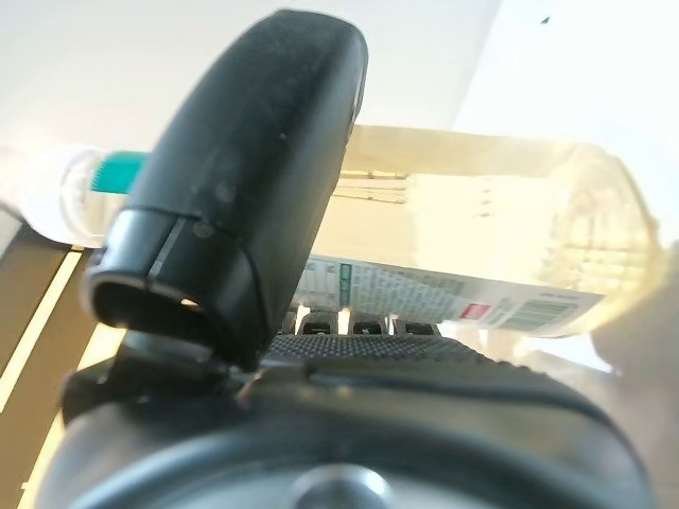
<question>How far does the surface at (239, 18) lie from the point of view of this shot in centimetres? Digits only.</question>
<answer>26.4</answer>
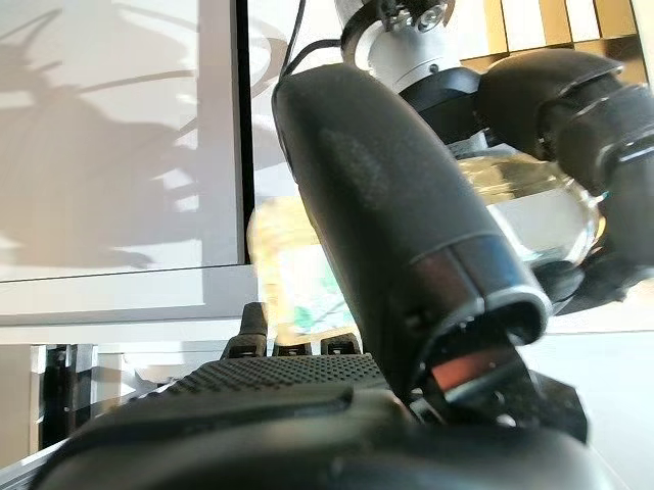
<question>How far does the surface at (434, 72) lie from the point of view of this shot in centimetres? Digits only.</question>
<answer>18.1</answer>
